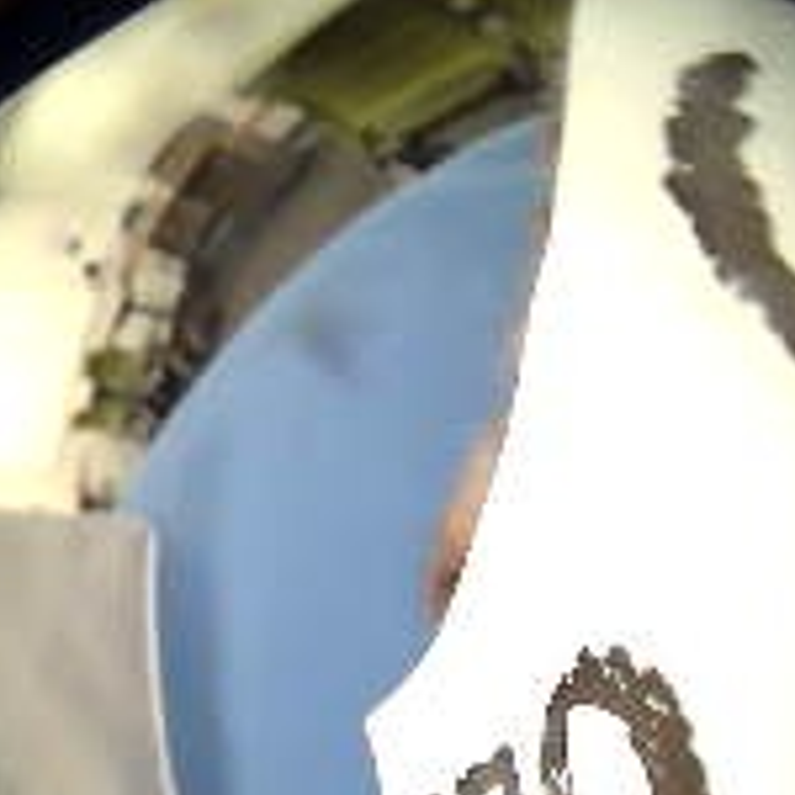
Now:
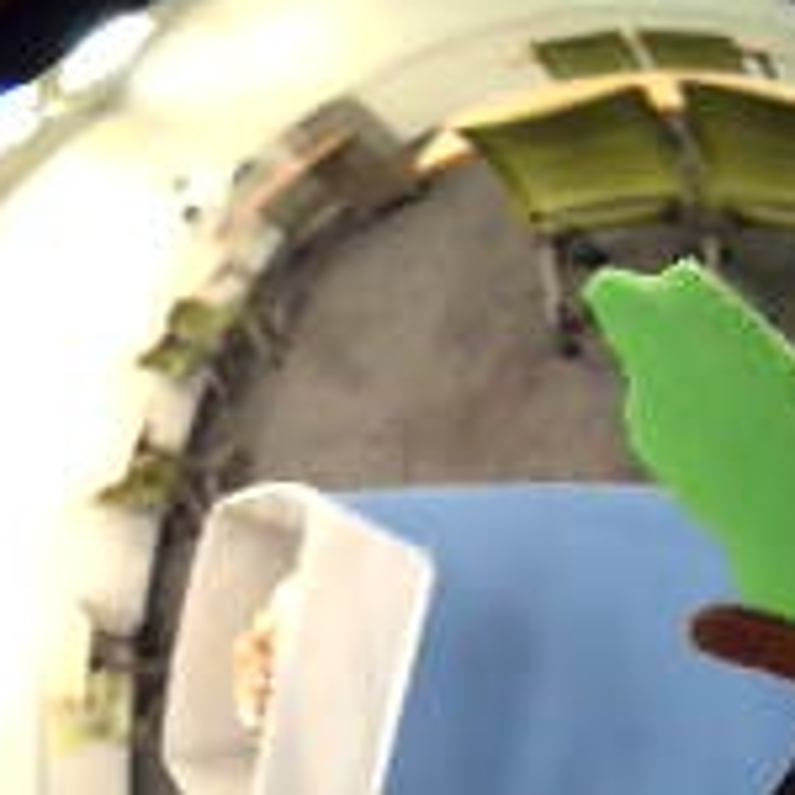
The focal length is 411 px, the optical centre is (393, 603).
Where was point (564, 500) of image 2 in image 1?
[250, 371]
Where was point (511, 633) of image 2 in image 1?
[221, 614]
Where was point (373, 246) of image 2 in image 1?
[266, 238]
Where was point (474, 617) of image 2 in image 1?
[195, 602]
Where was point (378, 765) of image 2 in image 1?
out of view
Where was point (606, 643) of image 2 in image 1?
[311, 596]
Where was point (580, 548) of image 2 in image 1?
[265, 432]
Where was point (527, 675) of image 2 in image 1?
[242, 683]
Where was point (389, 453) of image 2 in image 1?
hidden
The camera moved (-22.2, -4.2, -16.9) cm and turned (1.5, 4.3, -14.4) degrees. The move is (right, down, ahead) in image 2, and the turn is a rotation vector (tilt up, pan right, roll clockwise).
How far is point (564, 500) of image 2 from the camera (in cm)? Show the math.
Match in image 1: (250, 371)
Lens distortion: too large to triangulate
Depth ≈ 36.7 cm
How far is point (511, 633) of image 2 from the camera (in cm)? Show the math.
Match in image 1: (221, 614)
Lens distortion: too large to triangulate
Depth ≈ 37.9 cm
